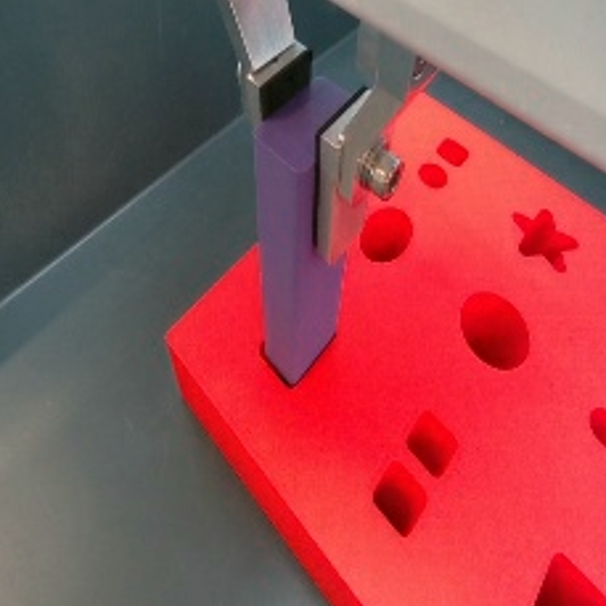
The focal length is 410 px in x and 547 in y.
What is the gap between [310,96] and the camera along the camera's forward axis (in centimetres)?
13.2

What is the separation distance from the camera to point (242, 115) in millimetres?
357

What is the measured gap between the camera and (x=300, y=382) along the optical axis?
0.194 metres

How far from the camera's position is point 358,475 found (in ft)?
0.581

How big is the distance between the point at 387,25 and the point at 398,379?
141 mm

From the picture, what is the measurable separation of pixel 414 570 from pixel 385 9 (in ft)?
0.490

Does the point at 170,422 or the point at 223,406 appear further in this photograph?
the point at 170,422

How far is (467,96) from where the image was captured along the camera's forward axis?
0.391 meters

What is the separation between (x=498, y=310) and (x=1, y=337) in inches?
11.60

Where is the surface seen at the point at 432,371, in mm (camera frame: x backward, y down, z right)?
(-201, 25, 62)

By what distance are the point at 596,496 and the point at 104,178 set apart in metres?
0.312

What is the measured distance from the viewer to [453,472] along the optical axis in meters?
0.180

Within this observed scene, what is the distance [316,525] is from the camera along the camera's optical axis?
0.548 feet

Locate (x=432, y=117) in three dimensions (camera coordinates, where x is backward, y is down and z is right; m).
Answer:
(-0.291, -0.098, 0.091)

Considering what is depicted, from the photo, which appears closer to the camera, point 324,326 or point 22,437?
point 324,326

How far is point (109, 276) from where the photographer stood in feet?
0.895

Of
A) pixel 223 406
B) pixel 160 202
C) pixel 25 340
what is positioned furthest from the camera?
pixel 160 202

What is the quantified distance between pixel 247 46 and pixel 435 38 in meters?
0.064

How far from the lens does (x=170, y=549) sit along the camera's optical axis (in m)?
0.203

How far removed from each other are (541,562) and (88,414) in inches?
8.94

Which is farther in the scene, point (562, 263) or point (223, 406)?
point (562, 263)

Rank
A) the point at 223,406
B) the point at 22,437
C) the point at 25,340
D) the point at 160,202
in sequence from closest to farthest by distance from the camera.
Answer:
1. the point at 223,406
2. the point at 22,437
3. the point at 25,340
4. the point at 160,202

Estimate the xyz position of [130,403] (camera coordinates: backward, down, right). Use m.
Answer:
(-0.235, 0.044, -0.099)
